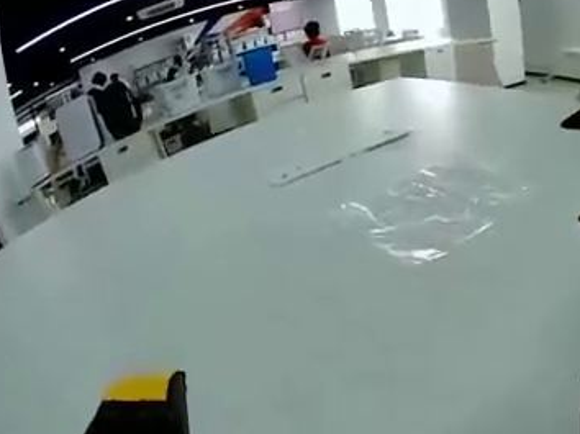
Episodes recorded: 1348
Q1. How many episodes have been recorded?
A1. 1348 episodes

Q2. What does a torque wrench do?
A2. It tightens a bolt or nut to a set torque.

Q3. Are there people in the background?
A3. Yes, a few people.

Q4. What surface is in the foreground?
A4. It is a broad, smooth white tabletop.

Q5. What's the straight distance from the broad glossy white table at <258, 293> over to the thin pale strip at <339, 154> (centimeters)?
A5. 38 cm.

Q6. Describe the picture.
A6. A tilted view across a pale surface shows a crumpled piece of clear plastic and a thin strip, with people and counters in a large room behind.

